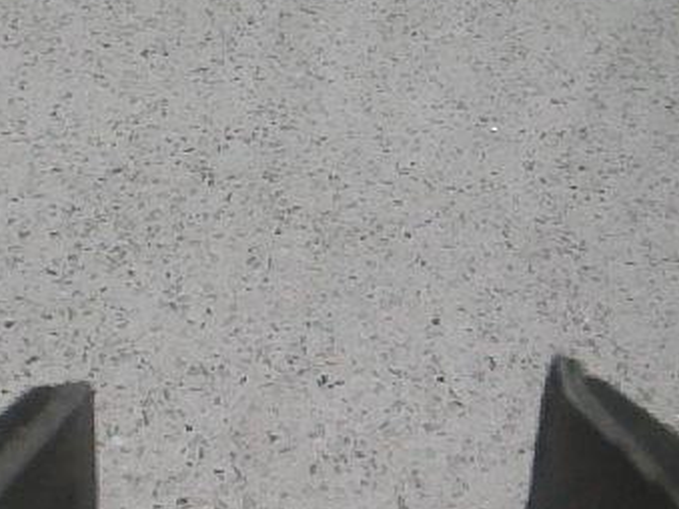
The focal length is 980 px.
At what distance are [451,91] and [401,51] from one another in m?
0.03

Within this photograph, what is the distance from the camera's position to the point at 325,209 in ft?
1.02

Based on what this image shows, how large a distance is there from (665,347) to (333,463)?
0.11 m

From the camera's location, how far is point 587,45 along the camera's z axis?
39.0cm

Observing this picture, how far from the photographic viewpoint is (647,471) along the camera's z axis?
0.09 m

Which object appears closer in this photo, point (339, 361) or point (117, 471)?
point (117, 471)

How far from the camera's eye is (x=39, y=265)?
279 millimetres

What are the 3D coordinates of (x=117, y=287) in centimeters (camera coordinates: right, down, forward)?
(-6.3, 0.9, 27.9)

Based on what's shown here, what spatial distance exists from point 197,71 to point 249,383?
128 mm

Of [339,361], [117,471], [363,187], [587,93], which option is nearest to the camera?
[117,471]

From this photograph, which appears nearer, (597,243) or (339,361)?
(339,361)

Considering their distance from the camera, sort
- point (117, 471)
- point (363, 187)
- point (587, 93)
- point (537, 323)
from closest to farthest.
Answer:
point (117, 471) → point (537, 323) → point (363, 187) → point (587, 93)

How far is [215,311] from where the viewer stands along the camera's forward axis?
0.914 feet

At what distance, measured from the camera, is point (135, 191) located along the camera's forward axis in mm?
302

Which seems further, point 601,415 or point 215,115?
point 215,115

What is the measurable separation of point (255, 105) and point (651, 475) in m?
0.26

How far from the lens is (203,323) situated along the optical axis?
276 millimetres

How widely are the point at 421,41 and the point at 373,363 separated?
150 mm

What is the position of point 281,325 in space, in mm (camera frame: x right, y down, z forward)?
(-17, 20, 279)

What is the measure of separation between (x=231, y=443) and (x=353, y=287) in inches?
2.50

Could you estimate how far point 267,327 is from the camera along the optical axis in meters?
0.28

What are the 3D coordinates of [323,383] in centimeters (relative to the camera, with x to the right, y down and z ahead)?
(-0.4, 3.5, 27.0)

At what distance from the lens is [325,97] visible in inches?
13.56
